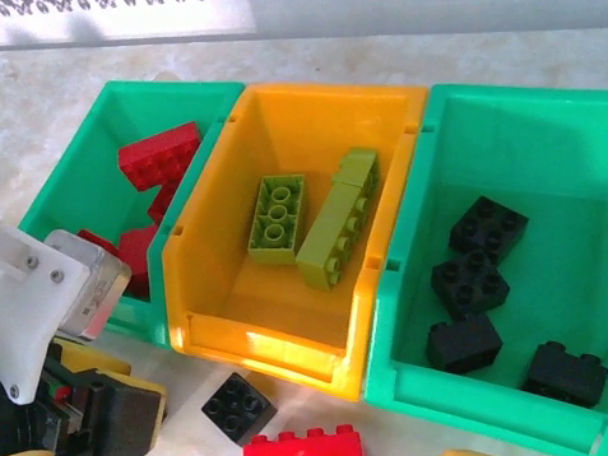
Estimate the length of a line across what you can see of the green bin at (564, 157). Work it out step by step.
Actual size ≈ 18.5 cm
Edges: (507, 440), (519, 88)
Size in the image = √((519 - 507)² + (440 - 88)²) = 352 px
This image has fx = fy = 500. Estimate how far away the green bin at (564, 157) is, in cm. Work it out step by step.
Distance = focal length · actual size / size in the image = 500 · 18.5 / 352 = 26.3 cm
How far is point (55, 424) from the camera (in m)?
0.218
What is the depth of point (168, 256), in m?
0.288
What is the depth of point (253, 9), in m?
0.472
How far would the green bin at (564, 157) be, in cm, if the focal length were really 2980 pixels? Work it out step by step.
Distance = focal length · actual size / size in the image = 2980 · 18.5 / 352 = 156.6 cm
